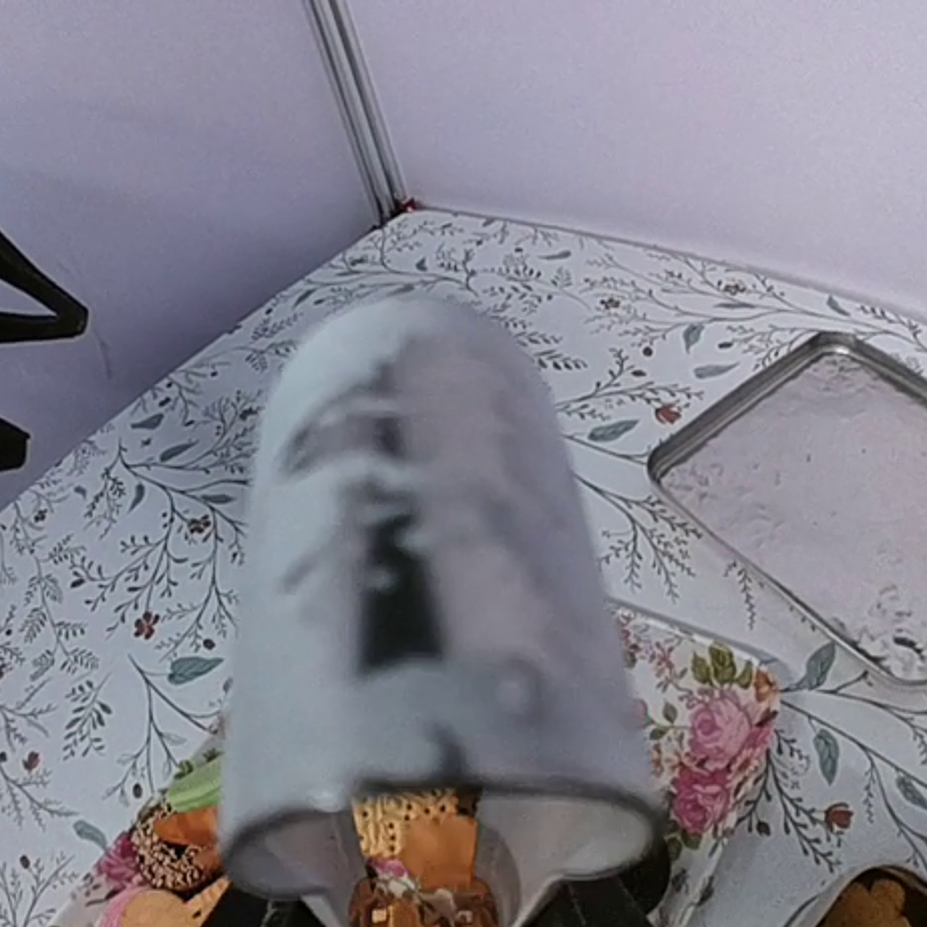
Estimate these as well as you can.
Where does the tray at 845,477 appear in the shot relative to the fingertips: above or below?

The tray at 845,477 appears above the fingertips in the shot.

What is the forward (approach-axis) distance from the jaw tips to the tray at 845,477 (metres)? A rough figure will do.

Approximately 0.21 m.

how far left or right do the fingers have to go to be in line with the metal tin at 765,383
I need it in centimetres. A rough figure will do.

My estimate is 21 cm to the right.

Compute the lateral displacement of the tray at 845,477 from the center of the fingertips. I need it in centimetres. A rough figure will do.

Should be 22 cm to the right.

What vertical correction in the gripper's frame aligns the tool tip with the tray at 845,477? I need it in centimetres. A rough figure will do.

Move 4 cm down.

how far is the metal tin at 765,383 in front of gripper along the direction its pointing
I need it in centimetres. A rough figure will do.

29 cm from the fingertips.

